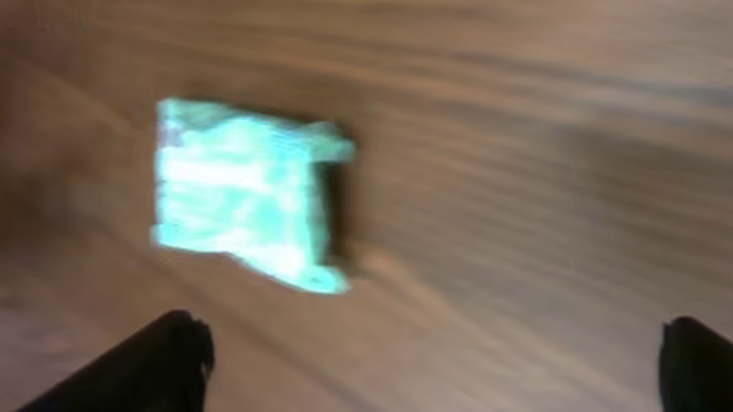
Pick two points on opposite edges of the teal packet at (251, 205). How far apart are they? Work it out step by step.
True size ≈ 7.2 cm
Opposite edges: (241, 262), (267, 115)
Apparent size = √((267 - 241)² + (262 - 115)²) = 149 px
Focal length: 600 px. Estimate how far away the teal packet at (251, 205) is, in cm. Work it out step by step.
Depth = focal length × true size / apparent size = 600 × 7.2 / 149 = 29.0 cm
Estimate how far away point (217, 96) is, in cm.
30.9
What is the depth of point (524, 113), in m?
0.239
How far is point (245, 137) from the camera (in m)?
0.271
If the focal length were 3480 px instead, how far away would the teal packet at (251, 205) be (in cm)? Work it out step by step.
Depth = focal length × true size / apparent size = 3480 × 7.2 / 149 = 168.2 cm
